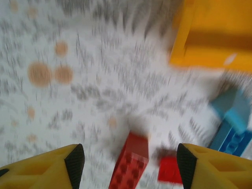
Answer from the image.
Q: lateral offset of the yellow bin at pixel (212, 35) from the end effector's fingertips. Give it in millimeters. 111 mm right
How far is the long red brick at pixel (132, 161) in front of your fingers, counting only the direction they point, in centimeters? about 6.2 cm
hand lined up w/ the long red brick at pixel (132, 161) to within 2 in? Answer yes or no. no
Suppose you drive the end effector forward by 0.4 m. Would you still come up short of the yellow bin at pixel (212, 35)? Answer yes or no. no
